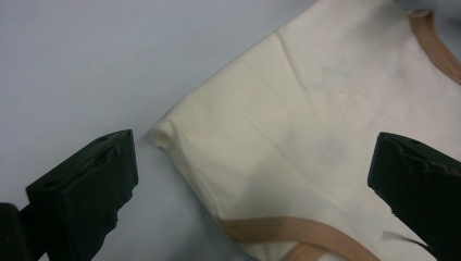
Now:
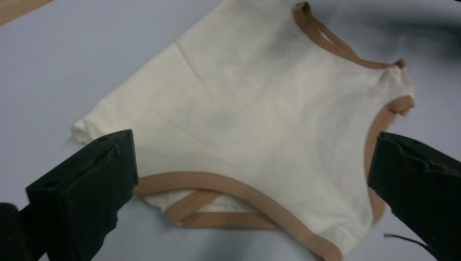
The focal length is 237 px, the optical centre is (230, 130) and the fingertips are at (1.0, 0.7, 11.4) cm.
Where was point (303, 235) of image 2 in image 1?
out of view
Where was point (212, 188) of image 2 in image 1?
[321, 245]
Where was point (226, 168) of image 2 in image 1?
[335, 216]
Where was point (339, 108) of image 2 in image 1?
out of view
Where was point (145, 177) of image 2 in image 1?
[245, 220]
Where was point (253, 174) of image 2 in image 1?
[369, 232]
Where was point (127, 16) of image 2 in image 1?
out of view
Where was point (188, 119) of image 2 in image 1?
[290, 139]
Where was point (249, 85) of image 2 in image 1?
[360, 107]
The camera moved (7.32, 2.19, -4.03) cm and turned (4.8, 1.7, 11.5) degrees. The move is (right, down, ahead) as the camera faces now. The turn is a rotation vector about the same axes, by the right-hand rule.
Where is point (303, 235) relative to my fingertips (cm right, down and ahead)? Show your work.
Same point in image 1: out of view, so can't triangulate
Estimated depth ≈ 15.9 cm
Right of the camera = (x - centre x) · depth / focal length = (303 - 230) · 15.9 / 237 = 4.9 cm
Down from the camera = (y - centre y) · depth / focal length = (235 - 130) · 15.9 / 237 = 7.0 cm
From the fingertips = (right, down, depth) - fingertips = (4.9, 7.0, 15.9) - (1.0, 0.7, 11.4) = (3.9, 6.3, 4.5) cm
Between the fingers? no
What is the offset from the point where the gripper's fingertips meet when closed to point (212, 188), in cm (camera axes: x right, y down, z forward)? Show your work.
Same point in image 1: (321, 245)
Lens distortion: small
Corrected for the turn = (321, 245) rotated by (-4.8, -1.7, -11.5) degrees = (340, 248)
Disparity in x = 340 - 212 = 128 px
Pixels from centre = 340 - 230 = 110 px
Depth = (focal length · move right - pixels from centre · move ahead) / disparity = (237 · 7.32 - 110 · (-4.03)) / 128 = (1734.84 - (-443.3)) / 128 = 2178.14 / 128 = 17.0 cm
Right of the camera = (x - centre x) · depth / focal length = (212 - 230) · 17.0 / 237 = -1.3 cm
Down from the camera = (y - centre y) · depth / focal length = (188 - 130) · 17.0 / 237 = 4.2 cm
From the fingertips = (right, down, depth) - fingertips = (-1.3, 4.2, 17.0) - (1.0, 0.7, 11.4) = (-2.3, 3.5, 5.6) cm
Between the fingers? no
